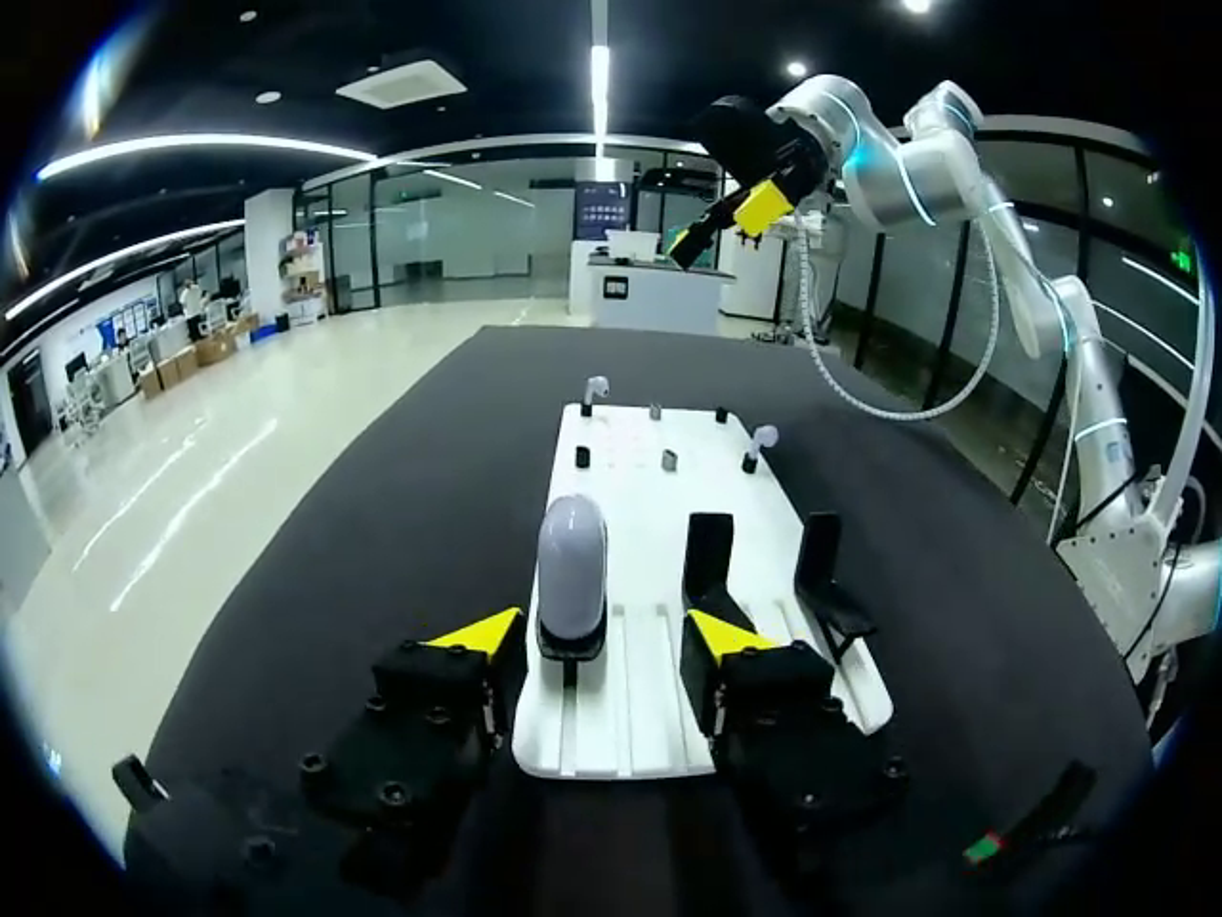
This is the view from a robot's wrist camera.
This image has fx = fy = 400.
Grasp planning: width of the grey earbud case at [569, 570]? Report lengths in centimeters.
Around 2.2 centimeters across.
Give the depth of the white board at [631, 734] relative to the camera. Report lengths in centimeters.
12.0 centimeters, roughly.
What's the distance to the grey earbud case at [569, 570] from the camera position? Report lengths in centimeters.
About 12.8 centimeters from the camera.
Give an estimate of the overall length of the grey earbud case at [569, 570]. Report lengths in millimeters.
It's 50 millimeters long.
